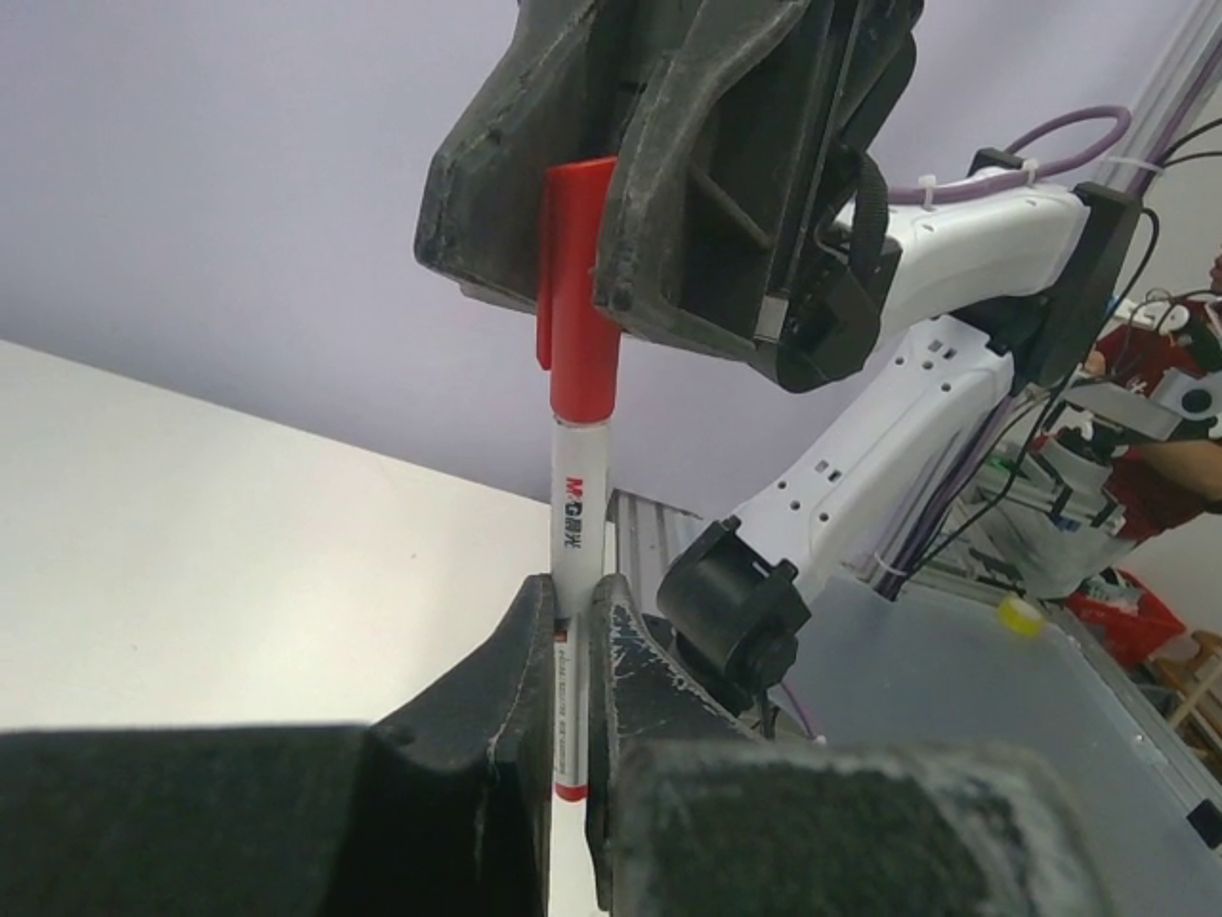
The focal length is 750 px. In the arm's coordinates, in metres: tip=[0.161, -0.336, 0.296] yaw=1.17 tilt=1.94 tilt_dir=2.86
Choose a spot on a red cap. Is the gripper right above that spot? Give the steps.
Red cap: at (579, 339)
Spot straight below the gripper: (579, 589)
Offset right in the image ≈ -0.016 m
Offset up in the image ≈ -0.012 m (measured parallel to the ground, though from here the point appears above the landing spot)
Image right, in the arm's axes = (cos(yaw), sin(yaw)) = (cos(1.17), sin(1.17)) = (0.390, 0.921)
Image up, in the arm's axes = (-sin(yaw), cos(yaw)) = (-0.921, 0.390)
Move = offset right * image right + offset up * image up = -0.016 * (0.390, 0.921) + (-0.012) * (-0.921, 0.390) = (0.005, -0.019) m
Goal = tip + move = (0.161, -0.336) + (0.005, -0.019) = (0.166, -0.355) m
Distance to move = sqrt(0.005^2 + (-0.019)^2) = 0.01965 m
Lined up (within 0.02 m)? 0.01965 < 0.02, so yes
